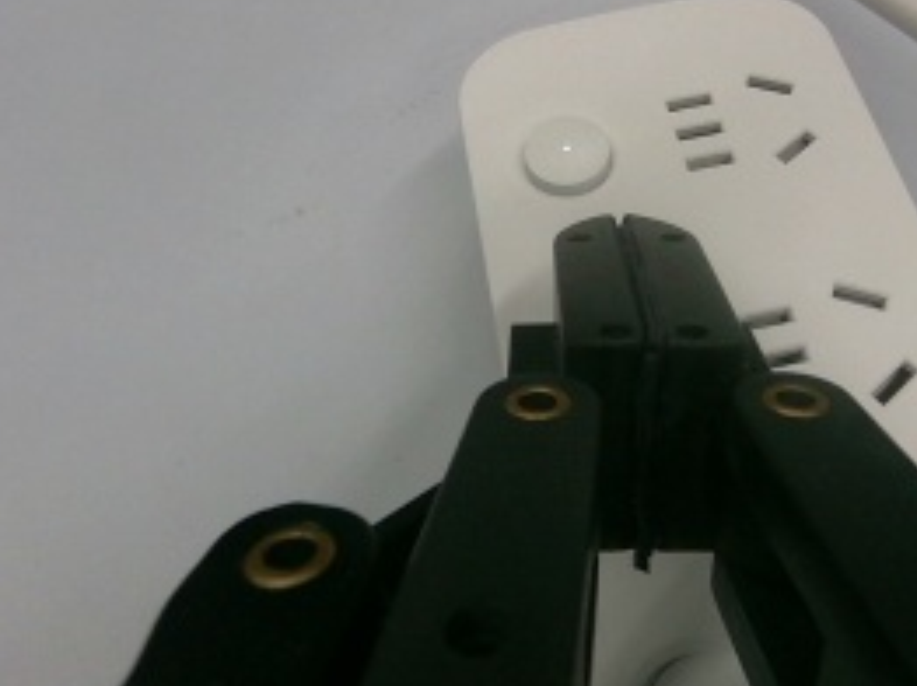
Suppose the power strip moved straight down the image without any sideways drift. Would it end up in the right half of the frame? Yes
With x growing to the right, is centre_x minus the power strip's x greater than zero? No
